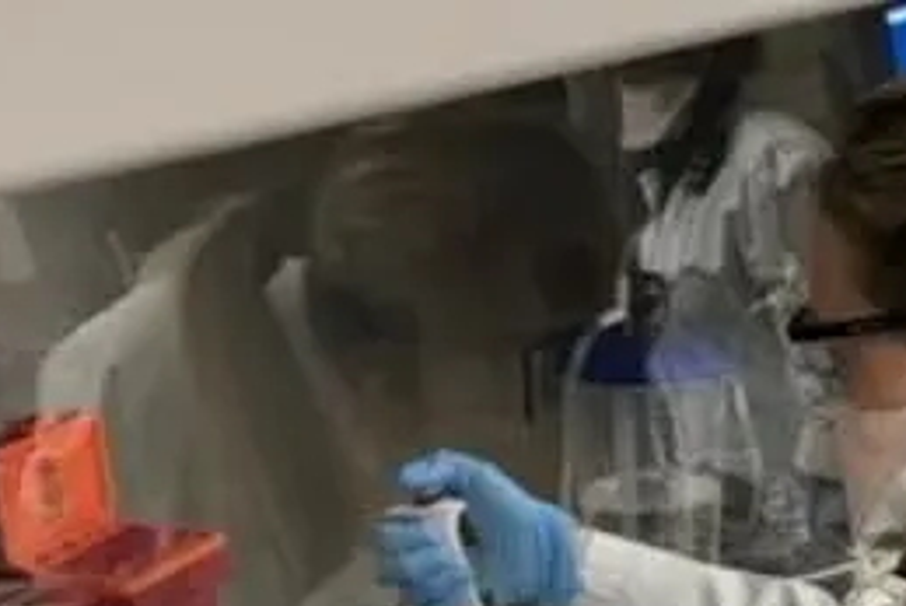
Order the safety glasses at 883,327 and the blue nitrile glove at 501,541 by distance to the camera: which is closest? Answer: The safety glasses.
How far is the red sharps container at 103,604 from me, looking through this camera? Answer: ~2.51 metres.
